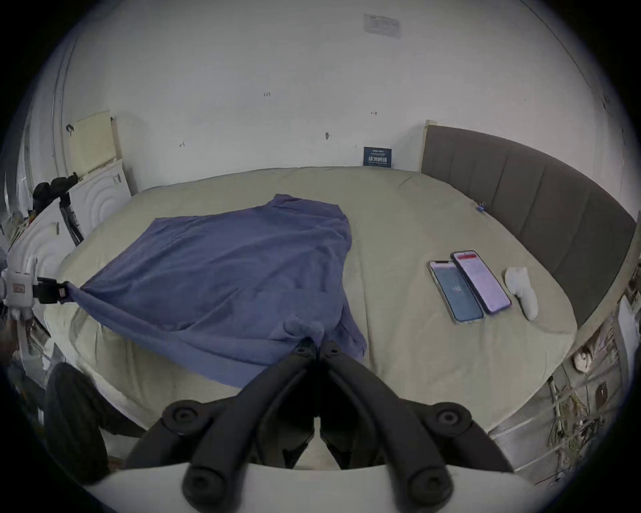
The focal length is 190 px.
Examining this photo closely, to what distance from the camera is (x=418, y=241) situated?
0.394m

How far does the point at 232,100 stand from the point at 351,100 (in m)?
0.693

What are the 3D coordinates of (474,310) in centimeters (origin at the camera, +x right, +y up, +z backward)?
(26.2, -9.0, -24.5)

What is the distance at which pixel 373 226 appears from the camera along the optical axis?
440mm

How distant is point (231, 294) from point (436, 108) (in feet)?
4.594

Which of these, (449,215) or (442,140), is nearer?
(449,215)

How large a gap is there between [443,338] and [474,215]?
0.466 meters

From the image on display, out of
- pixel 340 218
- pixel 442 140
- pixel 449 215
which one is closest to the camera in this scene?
pixel 340 218

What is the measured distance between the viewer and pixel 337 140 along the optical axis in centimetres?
97.7

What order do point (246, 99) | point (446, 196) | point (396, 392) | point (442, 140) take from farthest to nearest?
point (246, 99) > point (442, 140) > point (446, 196) > point (396, 392)

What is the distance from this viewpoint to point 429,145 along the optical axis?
32.76 inches

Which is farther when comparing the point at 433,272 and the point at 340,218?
the point at 340,218

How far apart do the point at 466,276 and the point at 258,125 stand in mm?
1197

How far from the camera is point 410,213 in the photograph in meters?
0.492

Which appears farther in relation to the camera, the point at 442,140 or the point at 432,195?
the point at 442,140

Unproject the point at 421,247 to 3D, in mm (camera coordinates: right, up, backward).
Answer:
(219, 19, -376)

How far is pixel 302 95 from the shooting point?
0.805 m

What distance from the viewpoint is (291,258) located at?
30.5cm

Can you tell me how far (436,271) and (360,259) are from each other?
0.152m

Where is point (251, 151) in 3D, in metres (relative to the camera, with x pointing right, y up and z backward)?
(-0.419, 0.641, -0.996)

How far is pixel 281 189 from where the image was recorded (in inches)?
26.28

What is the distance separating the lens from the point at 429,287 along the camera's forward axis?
0.966ft

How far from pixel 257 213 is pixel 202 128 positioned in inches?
40.36
